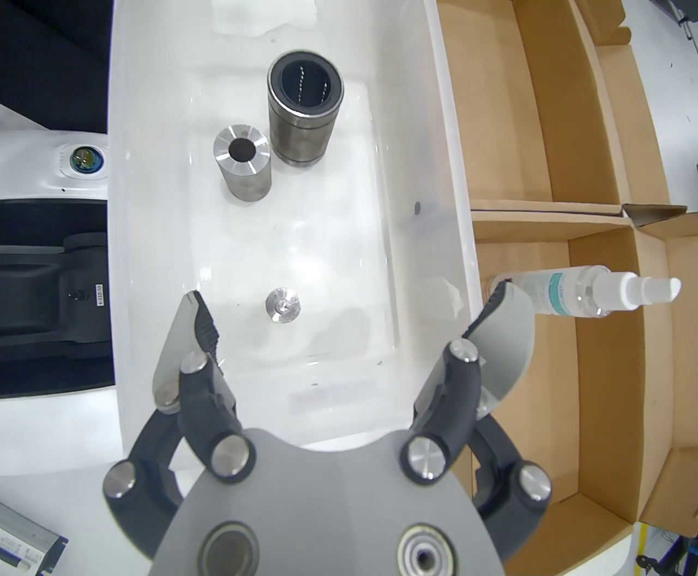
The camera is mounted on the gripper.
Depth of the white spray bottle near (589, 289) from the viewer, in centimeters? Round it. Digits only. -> 17
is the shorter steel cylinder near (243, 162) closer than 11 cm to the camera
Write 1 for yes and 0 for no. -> 0
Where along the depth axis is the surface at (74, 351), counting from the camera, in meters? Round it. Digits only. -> 0.45
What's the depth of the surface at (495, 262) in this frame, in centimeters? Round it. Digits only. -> 27
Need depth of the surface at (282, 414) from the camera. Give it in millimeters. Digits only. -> 220
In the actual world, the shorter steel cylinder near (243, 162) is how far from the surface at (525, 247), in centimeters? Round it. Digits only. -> 29
